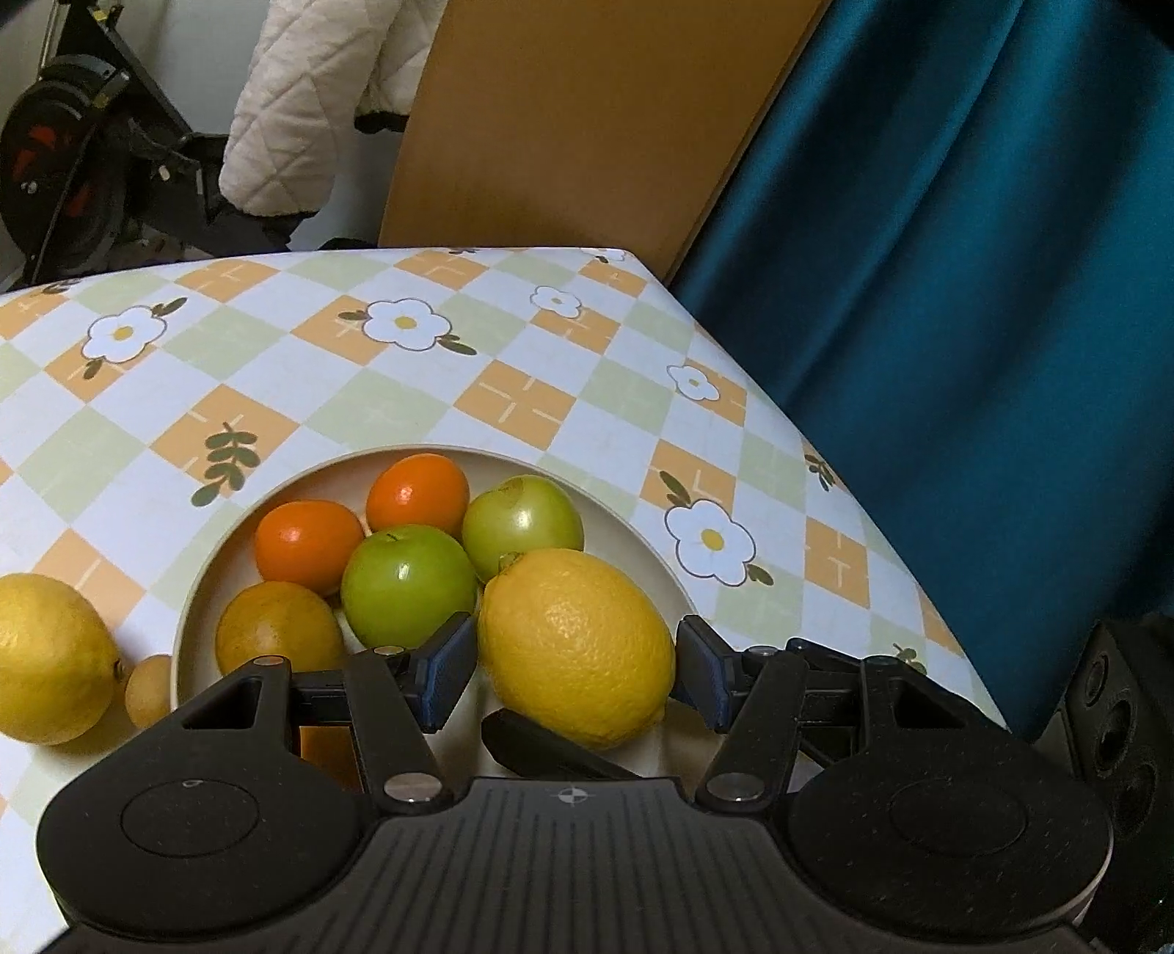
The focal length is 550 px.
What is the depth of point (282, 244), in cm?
81.4
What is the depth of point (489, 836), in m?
0.05
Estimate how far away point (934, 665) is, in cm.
29.3
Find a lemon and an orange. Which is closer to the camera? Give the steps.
Lemon: pixel (577, 650), depth: about 13.8 cm
Orange: pixel (422, 488), depth: about 19.8 cm
Comparison: 13.8 < 19.8
Answer: lemon
